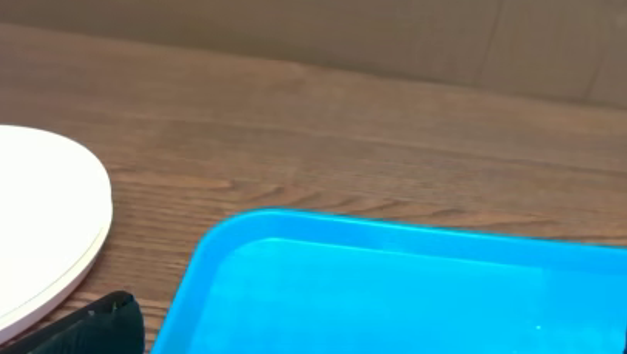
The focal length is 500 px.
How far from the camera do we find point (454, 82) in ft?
1.990

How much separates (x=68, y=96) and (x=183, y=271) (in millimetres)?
260

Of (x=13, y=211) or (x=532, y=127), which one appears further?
(x=532, y=127)

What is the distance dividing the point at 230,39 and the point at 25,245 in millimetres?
361

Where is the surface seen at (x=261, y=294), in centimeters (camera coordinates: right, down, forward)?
(-2.9, 7.0, 31.3)

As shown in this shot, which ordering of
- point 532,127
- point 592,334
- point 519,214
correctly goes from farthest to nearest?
point 532,127 > point 519,214 > point 592,334

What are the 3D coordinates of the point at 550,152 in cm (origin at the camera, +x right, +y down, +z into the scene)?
(24.1, -2.4, 48.2)

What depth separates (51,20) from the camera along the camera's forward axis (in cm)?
65.2

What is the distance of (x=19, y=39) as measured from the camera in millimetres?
593

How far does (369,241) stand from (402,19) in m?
0.322

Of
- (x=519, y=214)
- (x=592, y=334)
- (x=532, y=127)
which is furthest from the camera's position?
(x=532, y=127)

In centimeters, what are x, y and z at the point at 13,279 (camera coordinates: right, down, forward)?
(-16.8, 5.7, 31.4)

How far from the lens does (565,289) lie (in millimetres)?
328

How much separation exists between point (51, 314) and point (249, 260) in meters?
0.108

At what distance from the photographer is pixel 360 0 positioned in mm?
563

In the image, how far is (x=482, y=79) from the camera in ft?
1.962

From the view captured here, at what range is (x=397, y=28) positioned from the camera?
57.5 cm

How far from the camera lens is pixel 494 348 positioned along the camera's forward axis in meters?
0.288

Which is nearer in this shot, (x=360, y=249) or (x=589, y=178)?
(x=360, y=249)

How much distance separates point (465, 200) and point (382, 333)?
6.22 inches

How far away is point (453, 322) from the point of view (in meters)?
0.302

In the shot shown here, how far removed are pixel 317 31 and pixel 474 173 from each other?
270mm

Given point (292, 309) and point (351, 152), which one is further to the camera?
point (351, 152)
